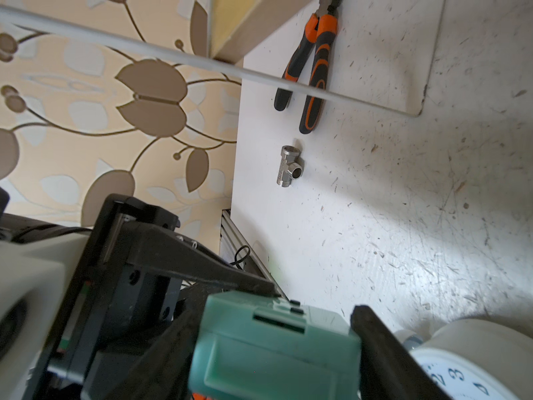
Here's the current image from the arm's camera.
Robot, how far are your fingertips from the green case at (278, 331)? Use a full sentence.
Right now, the green case is 24 millimeters from the gripper tips.
